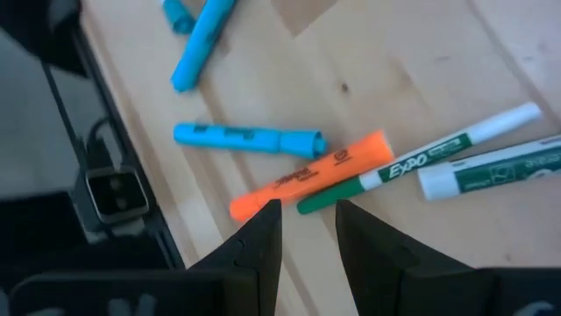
### If a strip of tape covers one side edge of the picture far enough to hide the thin green marker at <507, 121> but not the orange marker at <369, 154>, which edge is it on: left or right?
Right

### Pushing it toward the image centre, which direction does the orange marker at <369, 154> go: right or left?
Left

### If the camera swivels sideways, in which direction, right or left, does the thin green marker at <507, 121> get centred before it is lost?
Right

